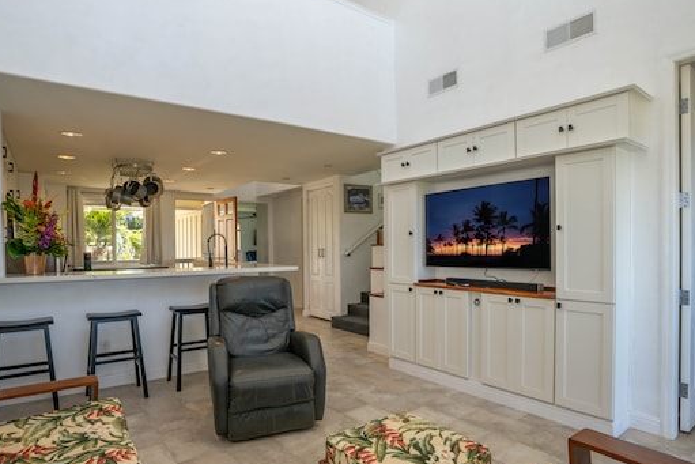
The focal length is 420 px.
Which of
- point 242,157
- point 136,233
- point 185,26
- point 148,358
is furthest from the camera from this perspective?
point 136,233

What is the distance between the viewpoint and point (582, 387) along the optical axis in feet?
9.69

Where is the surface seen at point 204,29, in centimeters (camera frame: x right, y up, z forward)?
(-115, 161, 342)

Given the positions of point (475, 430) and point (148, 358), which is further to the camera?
point (148, 358)

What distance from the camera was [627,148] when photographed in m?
2.95

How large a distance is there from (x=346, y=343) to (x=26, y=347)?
3435mm

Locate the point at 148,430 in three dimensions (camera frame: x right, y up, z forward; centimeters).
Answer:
(-140, -140, 286)

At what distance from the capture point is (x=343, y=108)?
425 cm

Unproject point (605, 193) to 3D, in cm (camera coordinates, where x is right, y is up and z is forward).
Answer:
(172, 25, 289)

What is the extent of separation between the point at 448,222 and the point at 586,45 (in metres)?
1.73

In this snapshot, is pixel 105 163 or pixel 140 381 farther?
pixel 105 163

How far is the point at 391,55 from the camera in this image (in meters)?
4.75

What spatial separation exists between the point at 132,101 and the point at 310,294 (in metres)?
4.98

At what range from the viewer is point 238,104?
3.55 metres

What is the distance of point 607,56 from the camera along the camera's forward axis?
3.14 m

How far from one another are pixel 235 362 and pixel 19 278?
71.0 inches

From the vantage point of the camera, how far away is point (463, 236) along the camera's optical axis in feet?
13.0

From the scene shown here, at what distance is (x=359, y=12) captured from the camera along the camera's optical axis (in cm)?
448

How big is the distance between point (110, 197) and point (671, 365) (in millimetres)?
5924

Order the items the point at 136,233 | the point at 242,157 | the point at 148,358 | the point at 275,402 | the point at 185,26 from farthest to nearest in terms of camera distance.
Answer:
the point at 136,233, the point at 242,157, the point at 148,358, the point at 185,26, the point at 275,402

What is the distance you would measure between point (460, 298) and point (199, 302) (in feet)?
8.83

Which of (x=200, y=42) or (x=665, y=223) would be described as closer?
(x=665, y=223)

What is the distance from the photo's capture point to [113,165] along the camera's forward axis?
18.0ft
